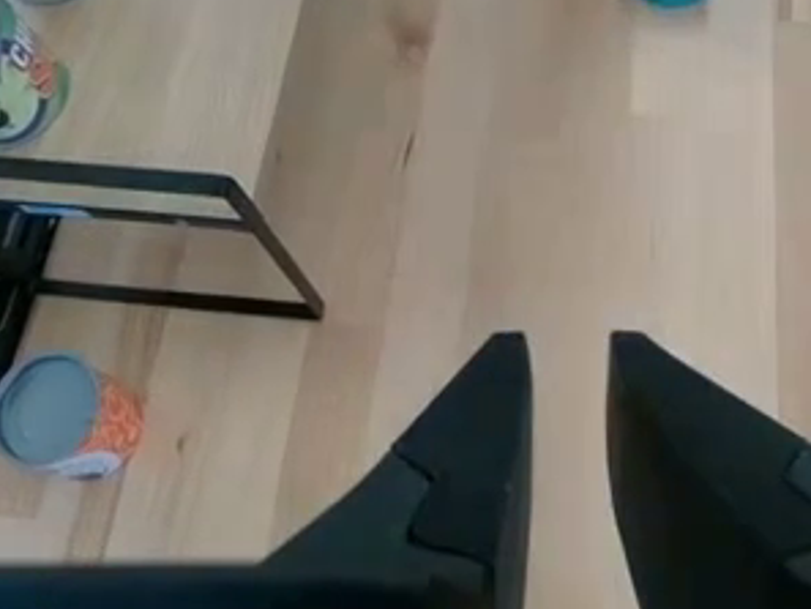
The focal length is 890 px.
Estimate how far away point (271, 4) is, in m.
0.473
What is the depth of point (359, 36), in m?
0.638
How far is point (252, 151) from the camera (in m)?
0.437
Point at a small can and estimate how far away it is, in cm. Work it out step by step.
Location: (64, 411)
Edge pixels: (3, 382), (128, 457)
Span in pixels = √((128 - 3)² + (457 - 382)²) = 146 px
Real span ≈ 8.1 cm
Depth = focal length × real span / span in pixels = 890 × 8.1 / 146 = 49.4 cm
